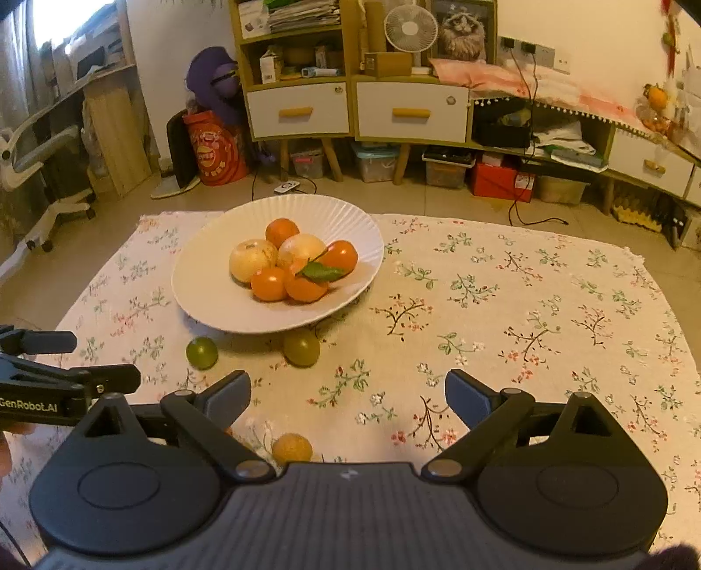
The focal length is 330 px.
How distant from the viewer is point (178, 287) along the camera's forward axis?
276 millimetres

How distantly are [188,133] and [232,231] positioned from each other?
1147mm

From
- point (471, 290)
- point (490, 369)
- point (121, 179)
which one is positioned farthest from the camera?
point (121, 179)

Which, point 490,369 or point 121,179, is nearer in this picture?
point 490,369

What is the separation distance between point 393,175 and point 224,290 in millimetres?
992

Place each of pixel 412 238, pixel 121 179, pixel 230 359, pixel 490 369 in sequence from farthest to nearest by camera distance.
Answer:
pixel 121 179
pixel 412 238
pixel 230 359
pixel 490 369

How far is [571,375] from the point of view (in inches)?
8.74

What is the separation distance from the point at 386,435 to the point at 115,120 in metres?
1.889

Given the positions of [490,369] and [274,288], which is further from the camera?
[274,288]

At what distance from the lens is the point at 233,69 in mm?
937

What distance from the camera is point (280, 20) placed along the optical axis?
74.5 cm

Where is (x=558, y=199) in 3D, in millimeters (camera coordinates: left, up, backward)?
(-798, 372, -1007)

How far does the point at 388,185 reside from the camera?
1.143 m

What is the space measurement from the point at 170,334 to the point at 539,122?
46.47 inches

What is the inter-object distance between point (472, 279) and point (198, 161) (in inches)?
52.99

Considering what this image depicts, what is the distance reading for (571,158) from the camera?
2.706ft

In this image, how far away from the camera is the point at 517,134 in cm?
85.6

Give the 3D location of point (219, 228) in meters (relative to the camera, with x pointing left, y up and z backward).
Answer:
(0.149, 0.081, -0.352)

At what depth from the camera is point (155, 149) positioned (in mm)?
1495

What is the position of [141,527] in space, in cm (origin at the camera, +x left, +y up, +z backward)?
(3.3, -3.6, -3.4)

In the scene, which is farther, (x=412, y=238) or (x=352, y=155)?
(x=352, y=155)

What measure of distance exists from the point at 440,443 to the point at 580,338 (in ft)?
0.569

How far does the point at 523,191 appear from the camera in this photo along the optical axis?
1.001m
